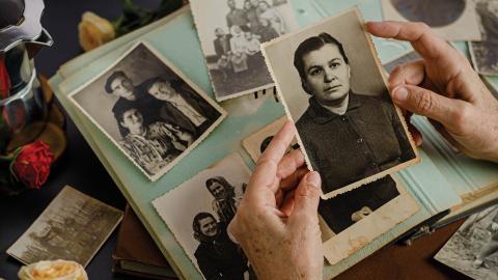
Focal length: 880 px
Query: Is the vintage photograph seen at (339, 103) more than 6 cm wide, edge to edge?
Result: yes
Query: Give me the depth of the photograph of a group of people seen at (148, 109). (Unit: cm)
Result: 74.6
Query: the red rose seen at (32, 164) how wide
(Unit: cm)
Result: 3.7
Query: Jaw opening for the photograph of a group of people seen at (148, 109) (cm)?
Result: 8.4
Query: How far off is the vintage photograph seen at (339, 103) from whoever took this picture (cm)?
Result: 70.3
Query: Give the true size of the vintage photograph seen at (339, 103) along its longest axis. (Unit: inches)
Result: 5.2
